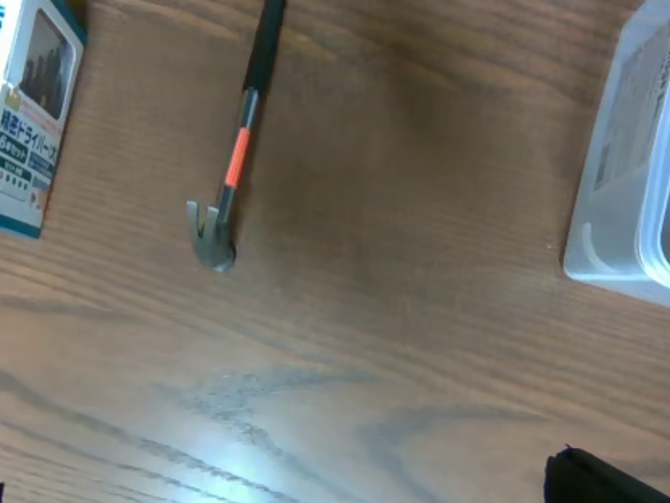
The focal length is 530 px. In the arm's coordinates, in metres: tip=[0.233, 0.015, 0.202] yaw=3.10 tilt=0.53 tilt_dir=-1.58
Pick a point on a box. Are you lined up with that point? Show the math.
Box: pixel (13, 91)
Where the gripper would land: (291, 376)
Gap right in the image ≈ -0.138 m
Gap up in the image ≈ 0.143 m
Image right, in the arm's axes = (cos(yaw), sin(yaw)) = (cos(3.10), sin(3.10)) = (-0.999, 0.042)
Image up, in the arm's axes = (-sin(yaw), cos(yaw)) = (-0.042, -0.999)
Move = gap right × image right + gap up × image up = -0.138 × (-0.999, 0.042) + 0.143 × (-0.042, -0.999) = (0.132, -0.149) m
Target = tip + move = (0.233, 0.015) + (0.132, -0.149) = (0.365, -0.134) m
Length of the move = √(0.132² + (-0.149)²) = 0.199 m
Lined up (within 0.02 m)? 0.199 ≥ 0.02, so no
